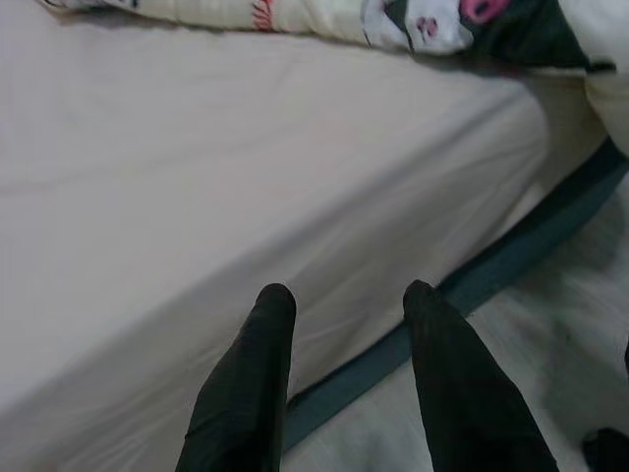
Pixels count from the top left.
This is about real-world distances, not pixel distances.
What's the straight distance from the spot at pixel (486, 303) over to the spot at pixel (513, 173)?

38.8 cm

What's the straight distance from the spot at pixel (58, 106) over to the spot at pixel (115, 258)?

23.6 cm

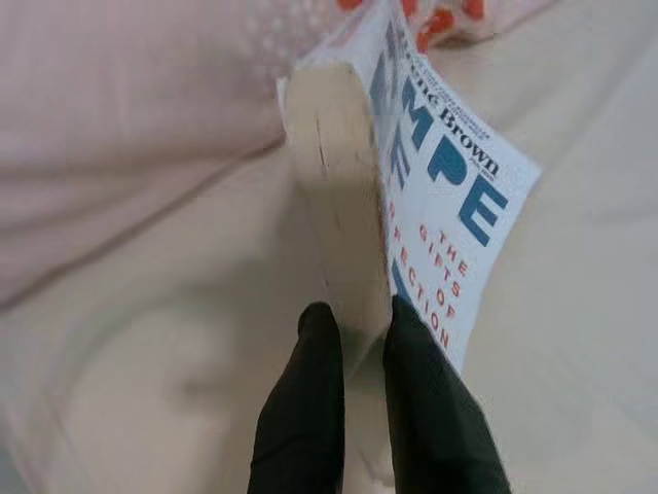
What's the straight distance from the spot at pixel (417, 338) over to the spot at pixel (137, 463)?

15.5 cm

What's the straight distance from the spot at pixel (51, 144) over to the spot at pixel (221, 192)?

9.1 cm

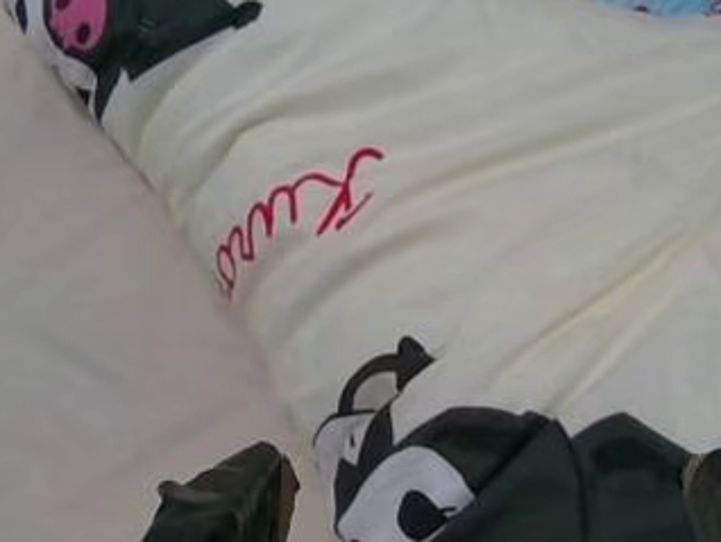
What's the straight distance from the spot at pixel (699, 214) over to the spot at pixel (515, 189)?

7.1 cm

What's the straight distance from the spot at pixel (48, 509) over to the spot at pixel (35, 257)?

16.2 cm

